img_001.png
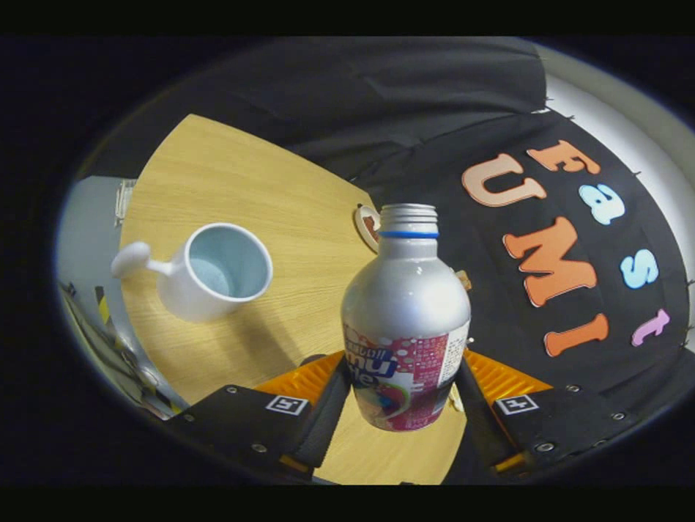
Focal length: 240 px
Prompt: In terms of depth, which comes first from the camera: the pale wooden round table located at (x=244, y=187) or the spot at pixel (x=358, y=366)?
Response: The spot at pixel (x=358, y=366)

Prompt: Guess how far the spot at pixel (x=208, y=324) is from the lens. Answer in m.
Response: 0.217m

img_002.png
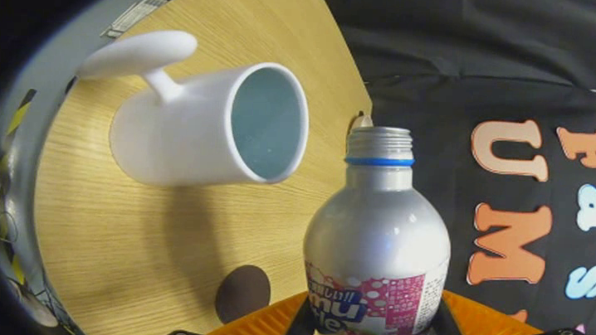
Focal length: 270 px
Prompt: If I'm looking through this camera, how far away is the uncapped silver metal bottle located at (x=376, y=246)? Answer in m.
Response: 0.091m

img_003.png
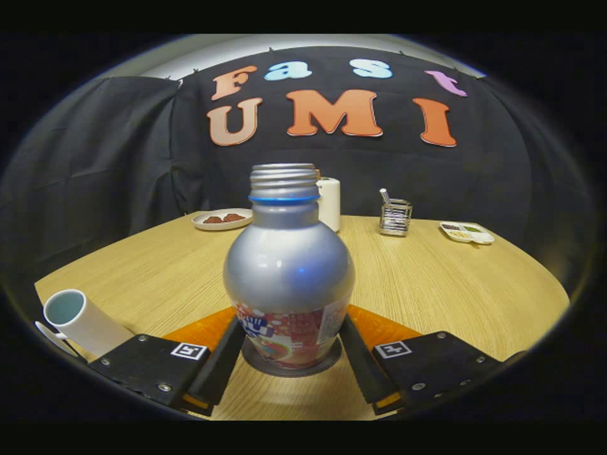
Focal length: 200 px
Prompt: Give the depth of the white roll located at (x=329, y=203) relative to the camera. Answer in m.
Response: 0.552m

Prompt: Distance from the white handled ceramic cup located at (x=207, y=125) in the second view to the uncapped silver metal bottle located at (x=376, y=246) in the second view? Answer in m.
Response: 0.092m

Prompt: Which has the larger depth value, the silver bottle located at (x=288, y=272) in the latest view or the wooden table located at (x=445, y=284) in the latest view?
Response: The wooden table

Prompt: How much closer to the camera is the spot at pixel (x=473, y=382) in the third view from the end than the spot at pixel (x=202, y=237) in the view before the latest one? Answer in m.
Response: 0.148m

